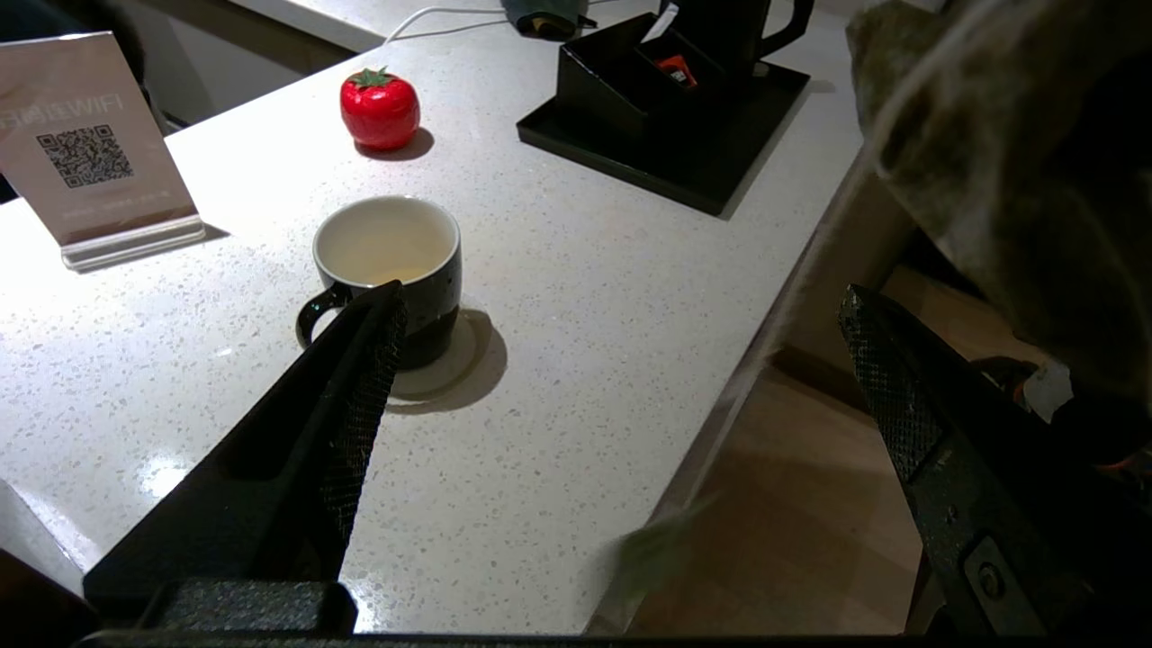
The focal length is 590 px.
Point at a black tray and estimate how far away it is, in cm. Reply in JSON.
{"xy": [689, 167], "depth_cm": 60.6}
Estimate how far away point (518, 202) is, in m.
0.560
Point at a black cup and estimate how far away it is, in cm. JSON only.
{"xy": [385, 241], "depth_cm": 39.9}
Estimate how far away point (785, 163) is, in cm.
64.3
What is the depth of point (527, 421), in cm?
40.3
